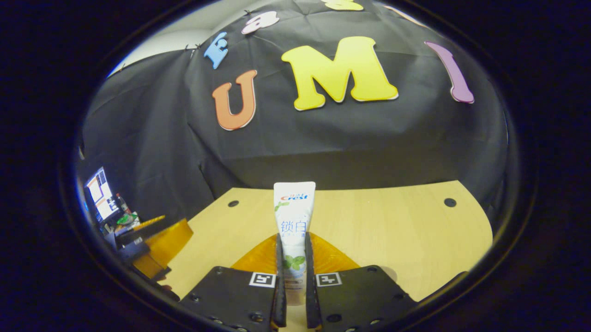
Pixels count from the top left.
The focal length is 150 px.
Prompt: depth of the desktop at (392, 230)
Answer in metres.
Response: 0.291

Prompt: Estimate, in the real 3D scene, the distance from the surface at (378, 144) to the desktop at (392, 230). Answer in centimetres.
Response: 29.5

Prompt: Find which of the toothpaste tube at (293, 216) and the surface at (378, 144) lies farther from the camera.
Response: surface at (378, 144)

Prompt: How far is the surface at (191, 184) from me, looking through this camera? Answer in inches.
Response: 30.4

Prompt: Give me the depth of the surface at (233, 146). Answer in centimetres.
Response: 66.6

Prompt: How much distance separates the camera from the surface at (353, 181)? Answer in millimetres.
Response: 496

